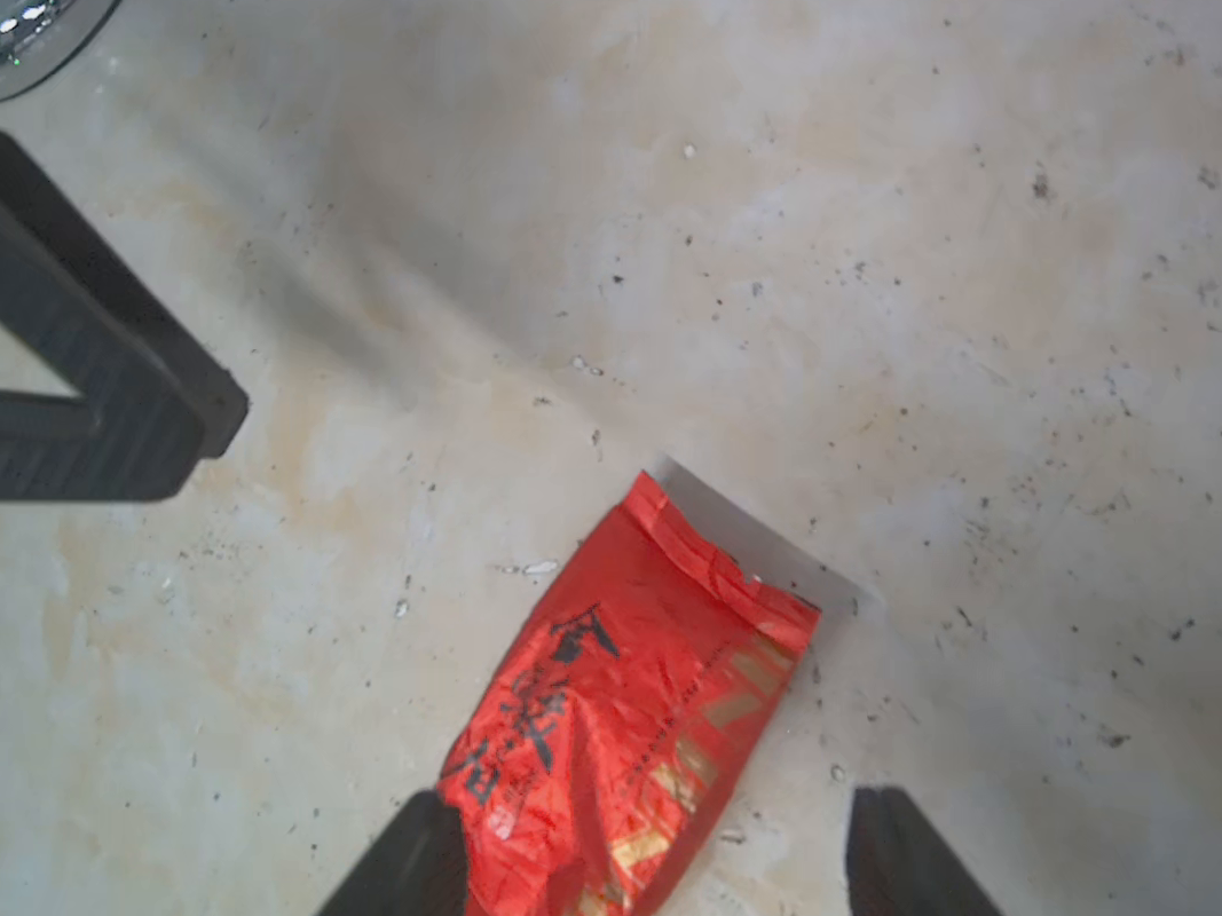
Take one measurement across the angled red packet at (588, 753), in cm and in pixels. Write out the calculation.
Actual size ≈ 5.3 cm
Edge pixels: (487, 690), (711, 831)
Size in pixels = √((711 - 487)² + (831 - 690)²) = 265 px
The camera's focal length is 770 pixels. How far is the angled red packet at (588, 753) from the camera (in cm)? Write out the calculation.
Distance = focal length · actual size / size in pixels = 770 · 5.3 / 265 = 15.4 cm
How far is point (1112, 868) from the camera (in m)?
0.14
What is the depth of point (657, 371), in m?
0.20
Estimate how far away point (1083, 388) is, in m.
0.17
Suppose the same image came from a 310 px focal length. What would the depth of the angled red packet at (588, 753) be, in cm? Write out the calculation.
Distance = focal length · actual size / size in pixels = 310 · 5.3 / 265 = 6.2 cm
